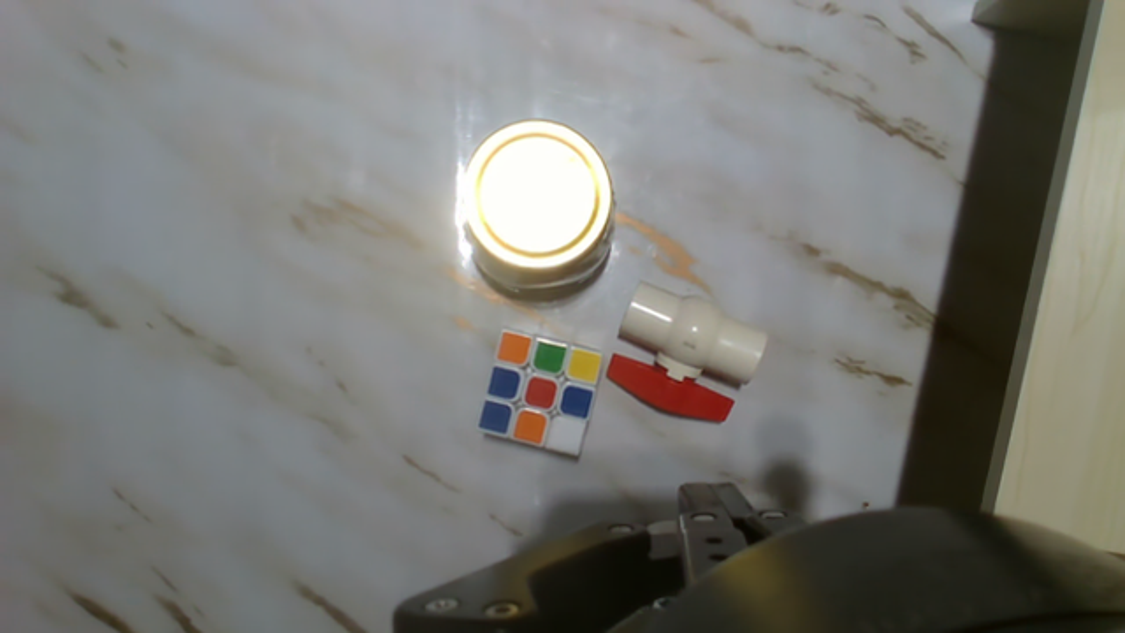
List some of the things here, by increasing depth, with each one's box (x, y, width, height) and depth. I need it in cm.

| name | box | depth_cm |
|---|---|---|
| jar with gold lid | [461, 120, 152, 174] | 37.3 |
| colorful puzzle cube | [478, 331, 123, 126] | 40.4 |
| white pvc ball valve | [621, 283, 147, 102] | 42.6 |

